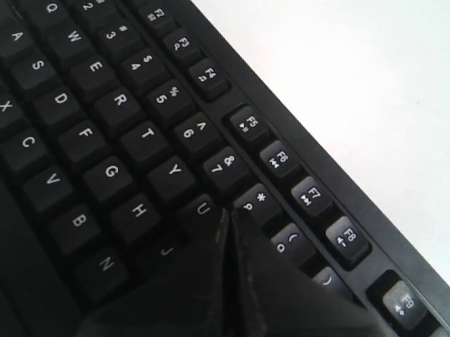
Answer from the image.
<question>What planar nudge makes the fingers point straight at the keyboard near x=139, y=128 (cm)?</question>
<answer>You'd go 3.5 cm left and 3.5 cm up.</answer>
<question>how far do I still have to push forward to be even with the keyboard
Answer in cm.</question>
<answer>3.3 cm or so.</answer>
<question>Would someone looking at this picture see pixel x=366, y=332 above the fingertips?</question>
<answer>No.</answer>
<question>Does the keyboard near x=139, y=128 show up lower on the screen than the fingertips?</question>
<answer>No.</answer>
